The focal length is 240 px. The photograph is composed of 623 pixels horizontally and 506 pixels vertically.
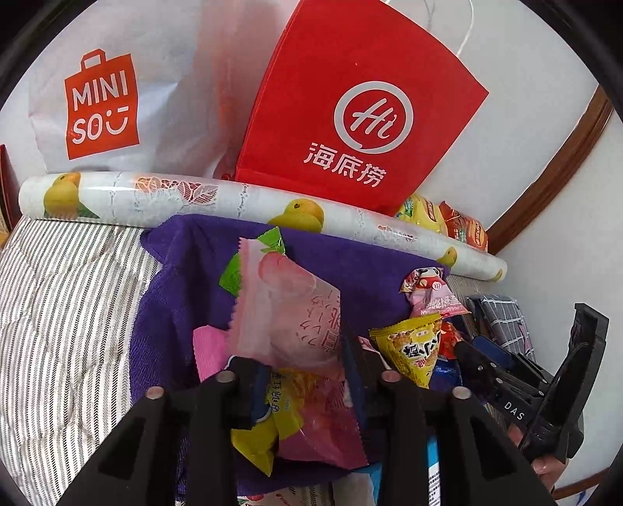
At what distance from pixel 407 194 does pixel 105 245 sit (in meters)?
0.356

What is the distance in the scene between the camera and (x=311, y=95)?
0.173 meters

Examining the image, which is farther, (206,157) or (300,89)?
(206,157)

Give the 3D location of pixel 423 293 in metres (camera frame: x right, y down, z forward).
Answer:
(0.131, 0.026, 0.248)

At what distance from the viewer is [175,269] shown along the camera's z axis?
146 mm

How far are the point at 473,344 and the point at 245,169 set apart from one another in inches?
12.73

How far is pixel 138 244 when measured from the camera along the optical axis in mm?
186

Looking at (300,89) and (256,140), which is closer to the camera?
(300,89)

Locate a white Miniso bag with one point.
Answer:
(117, 89)

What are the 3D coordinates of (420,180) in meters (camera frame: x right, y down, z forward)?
(0.146, -0.116, 0.269)

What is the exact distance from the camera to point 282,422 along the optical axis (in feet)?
0.332

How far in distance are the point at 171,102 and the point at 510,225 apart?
0.775 metres

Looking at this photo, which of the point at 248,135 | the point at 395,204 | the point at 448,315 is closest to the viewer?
the point at 248,135

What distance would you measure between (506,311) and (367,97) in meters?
0.459

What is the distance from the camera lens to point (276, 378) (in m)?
0.113

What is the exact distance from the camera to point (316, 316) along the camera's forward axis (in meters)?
0.102

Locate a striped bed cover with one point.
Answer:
[66, 296]

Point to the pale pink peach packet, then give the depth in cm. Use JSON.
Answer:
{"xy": [284, 307], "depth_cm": 9.9}

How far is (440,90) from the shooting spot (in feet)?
0.537

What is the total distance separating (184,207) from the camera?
179 millimetres
